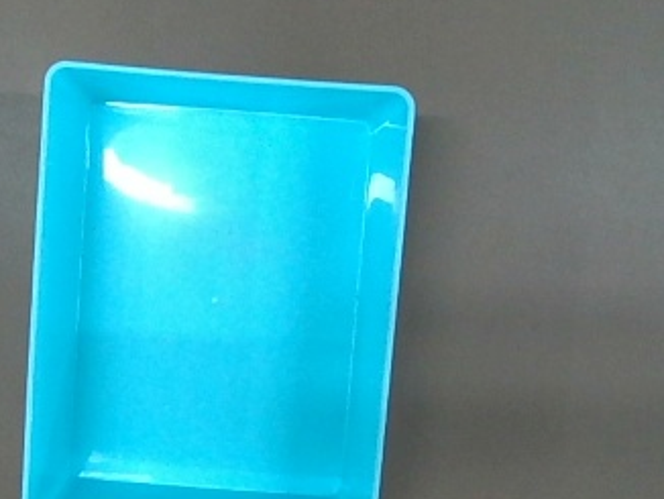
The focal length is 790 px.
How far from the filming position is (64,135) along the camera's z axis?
538mm

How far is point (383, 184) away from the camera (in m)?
0.581

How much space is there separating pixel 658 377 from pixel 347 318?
25.6 centimetres

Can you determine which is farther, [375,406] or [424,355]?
[424,355]

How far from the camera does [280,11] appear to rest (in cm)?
61.3

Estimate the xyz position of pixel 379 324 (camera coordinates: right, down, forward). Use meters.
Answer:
(0.033, 0.054, 0.565)

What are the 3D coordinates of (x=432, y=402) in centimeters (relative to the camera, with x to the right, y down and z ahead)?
(7.9, 12.2, 63.4)

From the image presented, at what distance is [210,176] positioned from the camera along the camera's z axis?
0.612m

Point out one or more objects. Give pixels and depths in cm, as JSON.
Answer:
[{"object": "blue container", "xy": [202, 322], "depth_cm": 61.5}]

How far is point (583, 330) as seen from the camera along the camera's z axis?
0.648m

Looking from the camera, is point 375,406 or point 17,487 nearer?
point 375,406

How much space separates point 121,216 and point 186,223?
0.051m

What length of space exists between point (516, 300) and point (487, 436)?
0.111 metres

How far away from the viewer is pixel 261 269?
2.031ft

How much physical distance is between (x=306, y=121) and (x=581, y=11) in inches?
9.03

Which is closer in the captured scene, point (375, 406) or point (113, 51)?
point (375, 406)

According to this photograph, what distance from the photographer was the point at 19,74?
590 mm

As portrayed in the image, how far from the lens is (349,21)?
62.0 centimetres
